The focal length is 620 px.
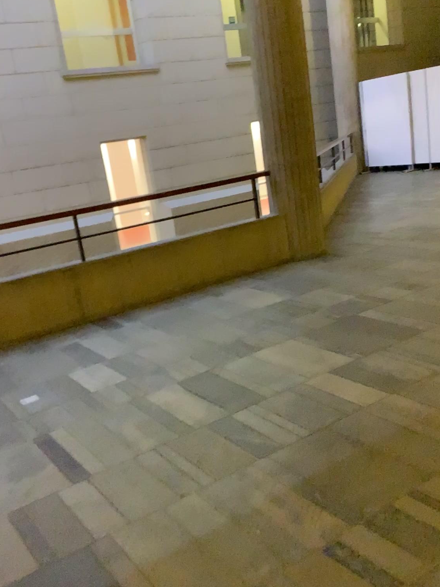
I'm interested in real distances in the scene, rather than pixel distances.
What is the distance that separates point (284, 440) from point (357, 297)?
2167 mm

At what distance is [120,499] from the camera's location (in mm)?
2535

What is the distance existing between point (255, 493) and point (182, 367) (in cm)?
154

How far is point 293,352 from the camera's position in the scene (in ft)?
12.6

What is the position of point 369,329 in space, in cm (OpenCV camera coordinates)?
(97, 23, 405)

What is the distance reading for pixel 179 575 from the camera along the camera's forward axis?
205 cm

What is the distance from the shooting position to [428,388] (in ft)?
10.2

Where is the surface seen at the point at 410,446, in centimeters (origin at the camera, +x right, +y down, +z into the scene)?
(79, 64, 260)

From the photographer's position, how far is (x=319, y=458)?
2.62 metres

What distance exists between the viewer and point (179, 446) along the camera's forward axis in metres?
2.91

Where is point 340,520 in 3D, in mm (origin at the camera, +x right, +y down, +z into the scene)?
(424, 798, 2203)

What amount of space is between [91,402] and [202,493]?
1252 millimetres

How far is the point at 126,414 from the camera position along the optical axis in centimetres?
334

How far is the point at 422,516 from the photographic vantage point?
2.15 meters

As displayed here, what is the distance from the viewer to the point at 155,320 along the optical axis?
495cm
